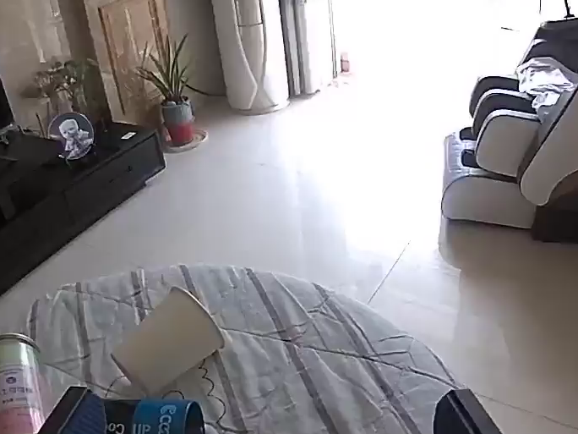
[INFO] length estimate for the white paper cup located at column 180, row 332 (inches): 3.5
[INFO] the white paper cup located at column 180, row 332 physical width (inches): 2.4
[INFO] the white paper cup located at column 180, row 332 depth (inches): 17.6
